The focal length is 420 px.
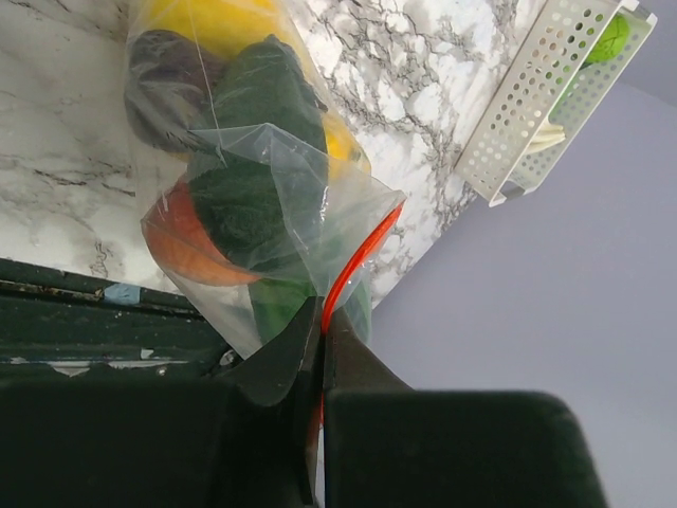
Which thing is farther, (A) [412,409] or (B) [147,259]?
(B) [147,259]

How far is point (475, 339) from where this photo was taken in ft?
2.654

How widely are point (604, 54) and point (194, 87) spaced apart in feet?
2.189

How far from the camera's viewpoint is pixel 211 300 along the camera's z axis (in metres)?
0.177

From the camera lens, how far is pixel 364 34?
0.351 meters

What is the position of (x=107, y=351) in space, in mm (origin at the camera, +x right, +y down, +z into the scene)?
(-227, 90, 399)

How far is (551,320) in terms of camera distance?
0.767 metres

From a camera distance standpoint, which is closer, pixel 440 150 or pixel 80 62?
pixel 80 62

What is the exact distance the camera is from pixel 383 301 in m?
0.891

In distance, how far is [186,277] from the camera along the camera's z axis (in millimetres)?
181

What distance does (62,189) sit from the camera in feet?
0.876

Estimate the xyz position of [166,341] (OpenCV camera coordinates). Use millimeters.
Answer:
(-193, 91, 455)

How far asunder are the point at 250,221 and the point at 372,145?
33.3cm

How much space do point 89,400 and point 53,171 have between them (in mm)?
283

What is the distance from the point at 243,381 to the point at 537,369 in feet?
2.631

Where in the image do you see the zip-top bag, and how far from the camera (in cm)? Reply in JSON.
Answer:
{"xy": [264, 181], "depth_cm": 16.0}

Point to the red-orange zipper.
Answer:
(360, 254)

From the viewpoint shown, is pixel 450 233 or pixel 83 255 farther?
pixel 450 233

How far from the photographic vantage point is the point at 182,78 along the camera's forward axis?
0.178 metres
